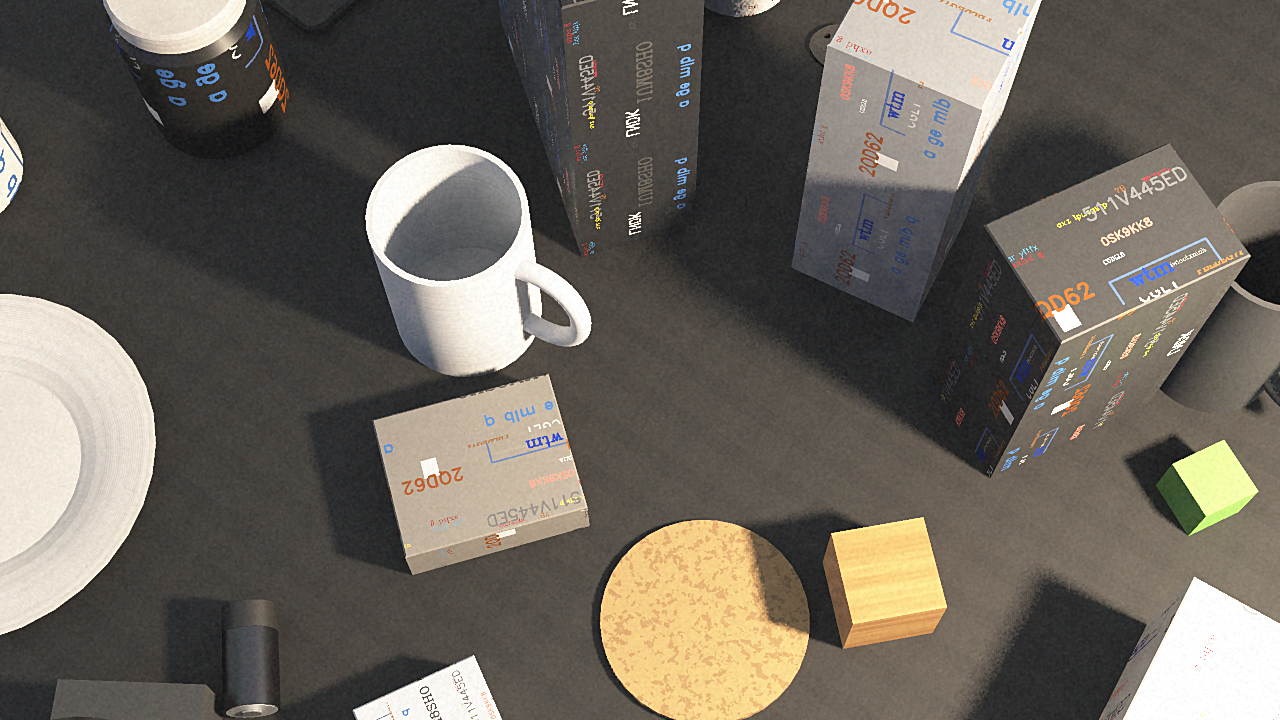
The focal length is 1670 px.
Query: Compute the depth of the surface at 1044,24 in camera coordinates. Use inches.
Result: 37.0
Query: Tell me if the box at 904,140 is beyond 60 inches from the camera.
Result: no
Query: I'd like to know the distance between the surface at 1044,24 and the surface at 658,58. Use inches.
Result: 12.0
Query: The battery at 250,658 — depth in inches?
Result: 30.1
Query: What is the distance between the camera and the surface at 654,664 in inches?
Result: 30.9
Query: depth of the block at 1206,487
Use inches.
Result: 31.2
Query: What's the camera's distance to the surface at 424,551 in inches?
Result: 30.9
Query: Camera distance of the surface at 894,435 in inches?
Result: 32.9
